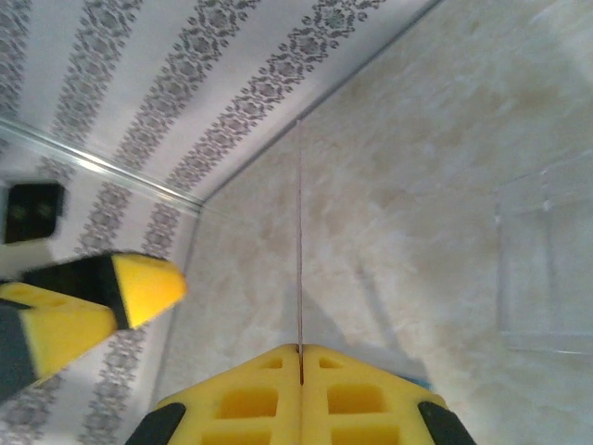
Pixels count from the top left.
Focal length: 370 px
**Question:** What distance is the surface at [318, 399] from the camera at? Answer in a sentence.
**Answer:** From the viewpoint of this photo, the surface at [318, 399] is 6.6 cm away.

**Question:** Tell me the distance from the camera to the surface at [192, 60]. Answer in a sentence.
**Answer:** From the viewpoint of this photo, the surface at [192, 60] is 62.4 cm away.

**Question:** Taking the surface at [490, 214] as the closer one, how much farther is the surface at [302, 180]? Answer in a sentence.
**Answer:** Behind the surface at [490, 214], at a greater camera distance, sits the surface at [302, 180], by 27.9 cm.

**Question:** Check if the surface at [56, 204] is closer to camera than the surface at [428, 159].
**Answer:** Yes.

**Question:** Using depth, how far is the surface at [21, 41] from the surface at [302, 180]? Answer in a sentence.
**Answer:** The real-world distance between the surface at [21, 41] and the surface at [302, 180] is approximately 54.5 cm.

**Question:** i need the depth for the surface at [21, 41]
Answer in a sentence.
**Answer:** The surface at [21, 41] appears at a camera distance of 62.3 cm.

